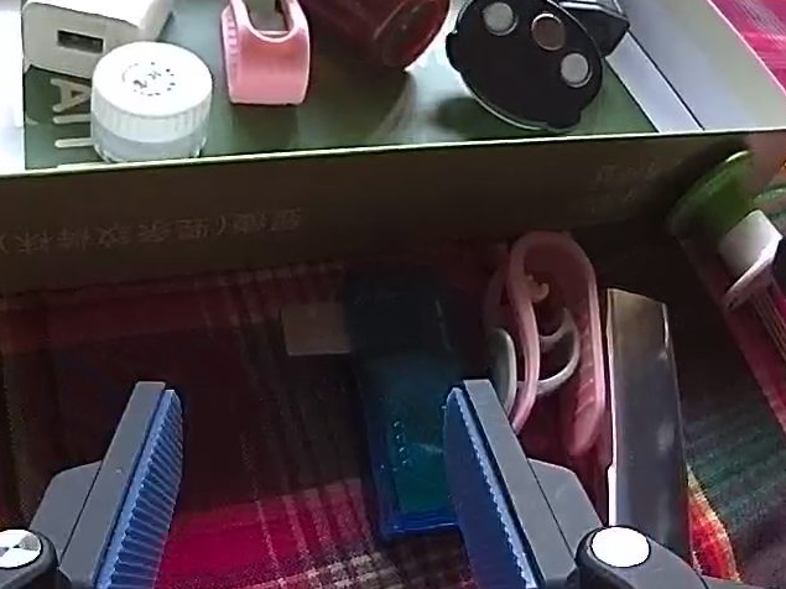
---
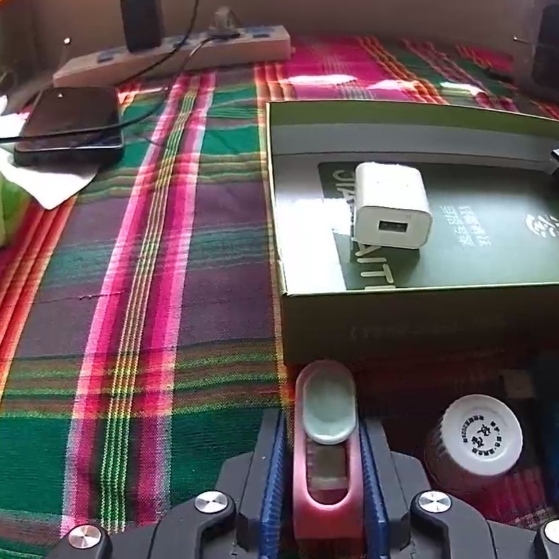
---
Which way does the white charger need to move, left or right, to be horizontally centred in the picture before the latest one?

right

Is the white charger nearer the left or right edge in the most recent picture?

right

